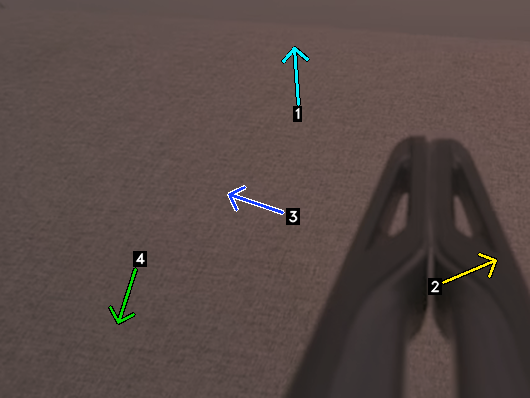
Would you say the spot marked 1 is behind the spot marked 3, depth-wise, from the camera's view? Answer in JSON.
{"estimate": true}
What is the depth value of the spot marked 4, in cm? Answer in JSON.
{"estimate_cm": 28.0}
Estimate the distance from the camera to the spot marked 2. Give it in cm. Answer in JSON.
{"estimate_cm": 7.5}
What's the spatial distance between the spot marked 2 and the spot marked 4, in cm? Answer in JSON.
{"estimate_cm": 22.6}
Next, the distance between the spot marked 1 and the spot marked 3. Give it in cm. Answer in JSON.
{"estimate_cm": 17.0}
